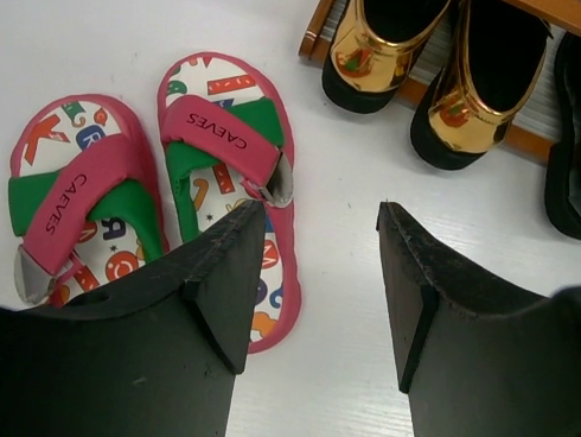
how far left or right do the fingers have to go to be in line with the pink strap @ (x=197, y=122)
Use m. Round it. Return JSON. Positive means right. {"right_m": -0.10}
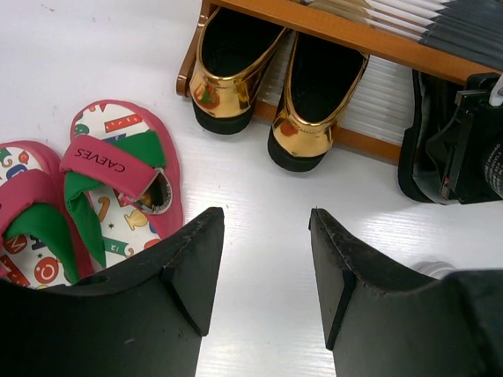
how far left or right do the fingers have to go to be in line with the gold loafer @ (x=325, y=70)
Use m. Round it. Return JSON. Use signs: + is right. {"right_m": 0.05}
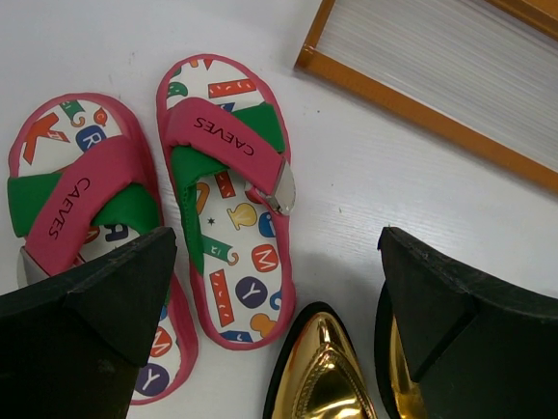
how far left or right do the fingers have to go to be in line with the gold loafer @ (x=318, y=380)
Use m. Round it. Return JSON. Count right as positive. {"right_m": 0.03}
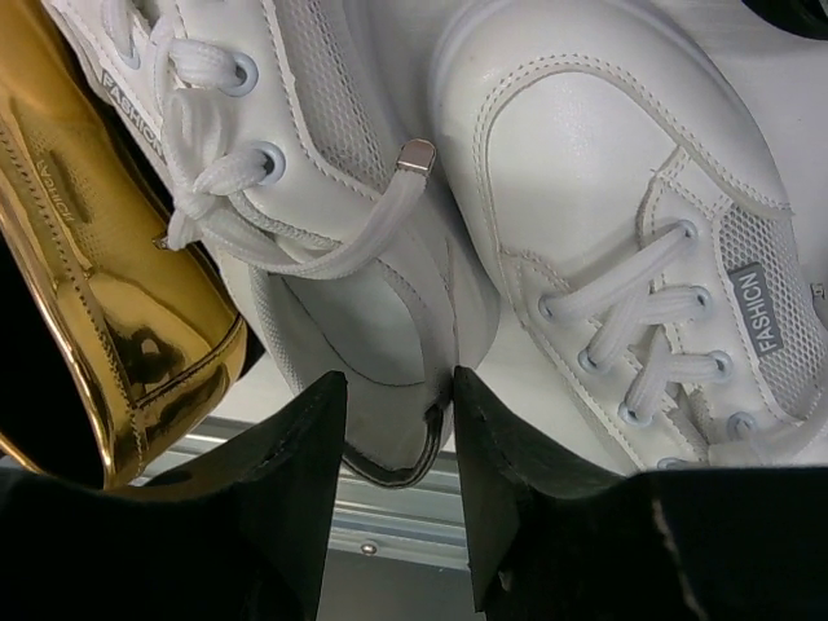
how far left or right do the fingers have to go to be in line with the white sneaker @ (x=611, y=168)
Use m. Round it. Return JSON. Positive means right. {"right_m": 0.06}
